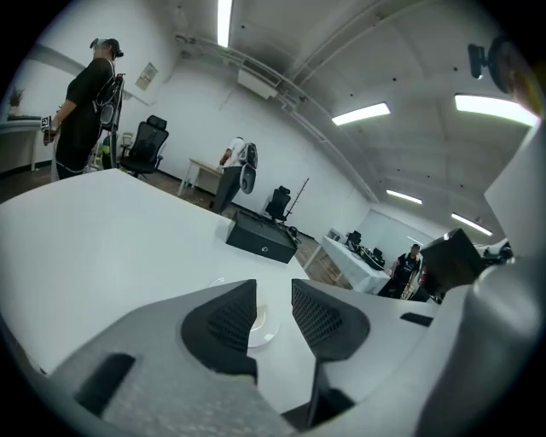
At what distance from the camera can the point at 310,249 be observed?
125.42 inches

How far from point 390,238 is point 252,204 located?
449.3 cm

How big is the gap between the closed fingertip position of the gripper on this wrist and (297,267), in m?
0.377

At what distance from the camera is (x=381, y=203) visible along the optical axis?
394.1 centimetres

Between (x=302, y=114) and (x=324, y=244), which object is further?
(x=302, y=114)

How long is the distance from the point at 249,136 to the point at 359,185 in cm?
399.2

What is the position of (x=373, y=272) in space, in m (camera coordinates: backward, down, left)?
(-1.037, 0.559, -1.003)

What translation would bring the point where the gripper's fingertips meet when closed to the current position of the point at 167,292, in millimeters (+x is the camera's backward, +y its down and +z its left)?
(-42, 66, 174)

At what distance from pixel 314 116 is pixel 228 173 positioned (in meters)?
2.658

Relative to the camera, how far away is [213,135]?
2462 mm

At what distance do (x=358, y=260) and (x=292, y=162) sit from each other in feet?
9.198

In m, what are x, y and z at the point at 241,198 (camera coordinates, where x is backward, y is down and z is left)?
(-3.221, -0.479, 0.800)

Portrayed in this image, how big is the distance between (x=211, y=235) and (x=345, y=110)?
3.637m

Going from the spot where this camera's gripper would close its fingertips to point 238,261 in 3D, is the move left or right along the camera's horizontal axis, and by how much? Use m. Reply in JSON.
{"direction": "left", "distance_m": 0.100}

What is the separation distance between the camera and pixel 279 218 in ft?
10.428

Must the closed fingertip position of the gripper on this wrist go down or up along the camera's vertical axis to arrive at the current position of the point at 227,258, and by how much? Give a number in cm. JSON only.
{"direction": "down", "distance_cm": 5.4}

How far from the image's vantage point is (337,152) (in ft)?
9.639

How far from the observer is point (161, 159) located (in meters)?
1.362

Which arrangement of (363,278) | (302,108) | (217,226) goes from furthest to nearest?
(302,108) > (363,278) > (217,226)

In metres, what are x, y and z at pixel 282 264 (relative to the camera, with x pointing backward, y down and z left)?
(-0.428, 0.163, -0.034)

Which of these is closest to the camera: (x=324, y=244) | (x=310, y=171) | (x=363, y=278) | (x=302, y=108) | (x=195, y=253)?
(x=195, y=253)

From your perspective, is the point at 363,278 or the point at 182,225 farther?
the point at 363,278

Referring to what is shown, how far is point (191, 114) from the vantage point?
6.940ft

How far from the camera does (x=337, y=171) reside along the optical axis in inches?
144.36

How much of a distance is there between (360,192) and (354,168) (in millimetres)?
1144

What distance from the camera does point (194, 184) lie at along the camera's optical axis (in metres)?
2.708

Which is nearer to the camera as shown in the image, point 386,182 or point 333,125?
point 333,125
